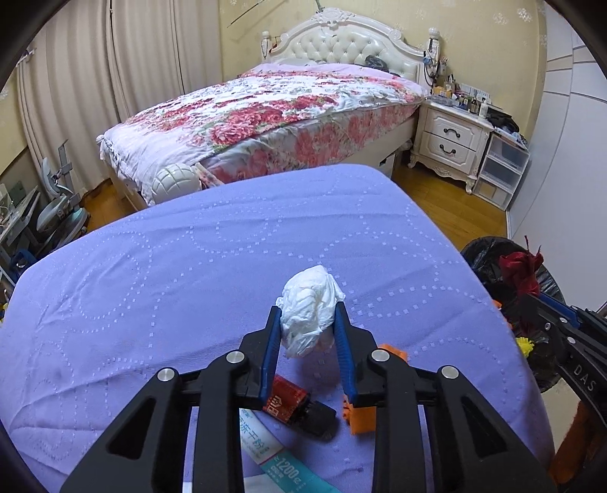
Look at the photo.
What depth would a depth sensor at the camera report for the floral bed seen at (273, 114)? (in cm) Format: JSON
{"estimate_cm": 52.5}
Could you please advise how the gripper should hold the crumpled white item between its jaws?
Keep a light but steady grip, since it looks soft and needs little force to stay in place.
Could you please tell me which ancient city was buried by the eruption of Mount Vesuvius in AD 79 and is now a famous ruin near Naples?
Pompeii
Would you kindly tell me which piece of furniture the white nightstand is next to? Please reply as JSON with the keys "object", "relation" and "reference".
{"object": "white nightstand", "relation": "next to", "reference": "bed"}
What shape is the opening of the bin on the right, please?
The opening of the bin looks round.
